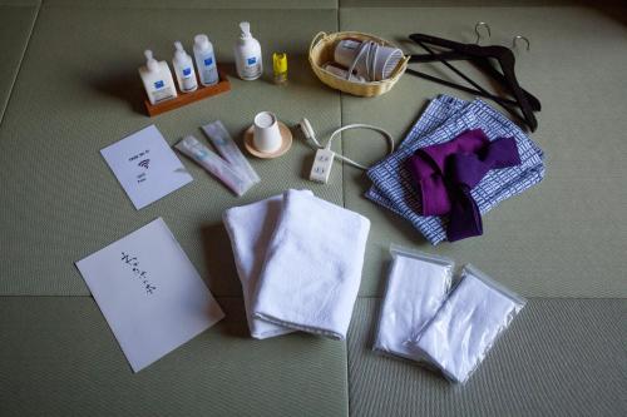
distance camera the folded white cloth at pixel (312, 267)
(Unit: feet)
The depth is 4.4 feet.
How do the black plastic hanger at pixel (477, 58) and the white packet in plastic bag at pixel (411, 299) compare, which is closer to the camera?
the white packet in plastic bag
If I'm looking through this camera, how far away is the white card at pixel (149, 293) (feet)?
4.6 feet, roughly.
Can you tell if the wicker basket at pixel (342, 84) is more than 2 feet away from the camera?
yes
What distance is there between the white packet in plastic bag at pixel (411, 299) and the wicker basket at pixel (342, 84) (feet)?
Straight line: 2.0 feet.
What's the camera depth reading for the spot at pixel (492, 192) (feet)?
Maybe 4.9 feet.
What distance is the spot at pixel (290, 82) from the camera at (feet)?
It's roughly 5.6 feet from the lens.
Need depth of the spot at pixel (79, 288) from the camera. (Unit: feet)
Looks like 4.6 feet.
